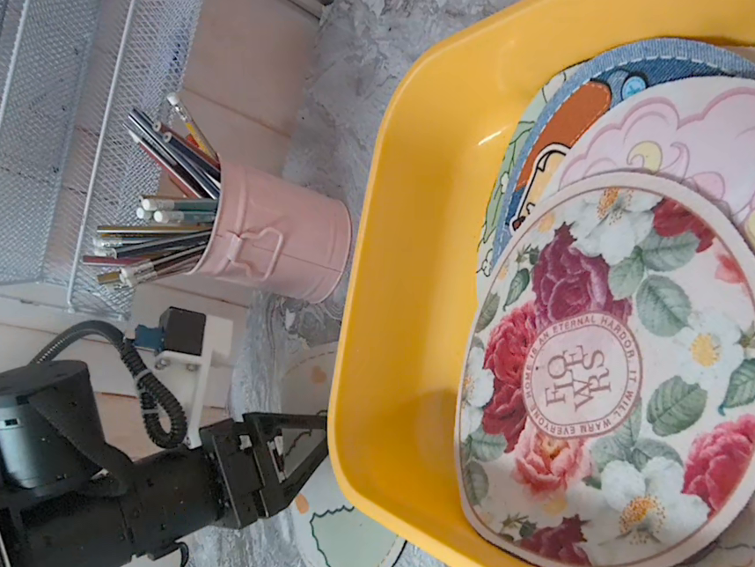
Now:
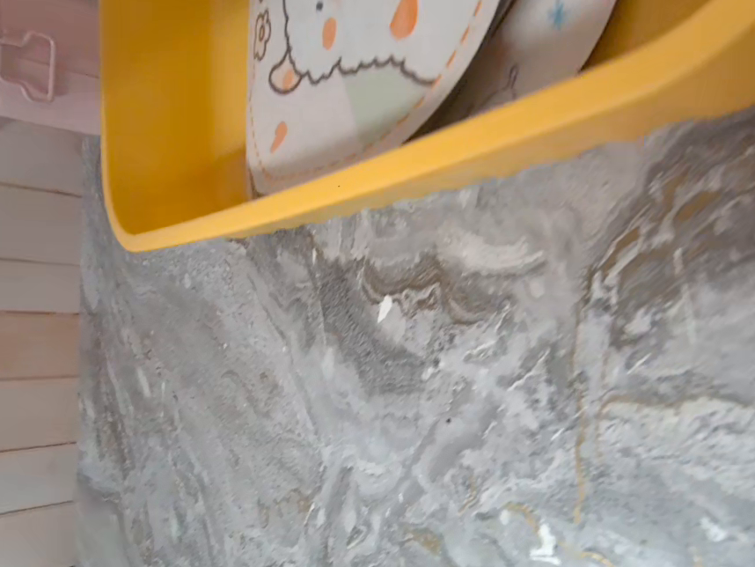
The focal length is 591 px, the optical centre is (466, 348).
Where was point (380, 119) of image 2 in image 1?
[627, 515]
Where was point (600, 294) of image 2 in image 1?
out of view
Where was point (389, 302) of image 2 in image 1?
out of view
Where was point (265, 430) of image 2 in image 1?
out of view
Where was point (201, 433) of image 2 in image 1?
out of view
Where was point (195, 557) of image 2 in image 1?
out of view
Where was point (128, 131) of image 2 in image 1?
[356, 373]
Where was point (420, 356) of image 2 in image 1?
out of view
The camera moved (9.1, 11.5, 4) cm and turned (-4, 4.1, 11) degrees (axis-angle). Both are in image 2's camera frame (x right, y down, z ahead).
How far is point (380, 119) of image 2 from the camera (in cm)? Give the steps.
Match in image 1: (627, 515)
Lens distortion: small, but non-square pixels can throw off triangulation
Depth ~ 21.9 cm
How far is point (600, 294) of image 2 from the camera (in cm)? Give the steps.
Match in image 1: out of view, so can't triangulate
Depth ~ 19.2 cm
